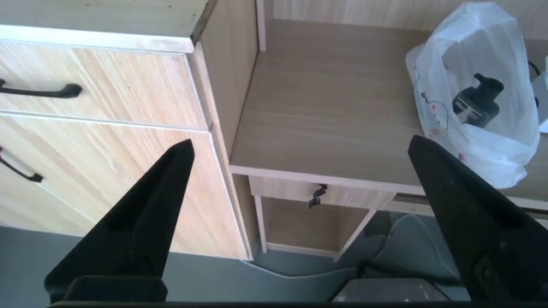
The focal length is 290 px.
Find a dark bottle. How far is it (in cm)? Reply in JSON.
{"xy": [476, 109], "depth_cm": 46.6}
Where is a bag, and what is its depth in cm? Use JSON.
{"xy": [474, 45], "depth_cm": 60.1}
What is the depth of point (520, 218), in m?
0.083
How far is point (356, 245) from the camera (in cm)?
114.4
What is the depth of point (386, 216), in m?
1.213
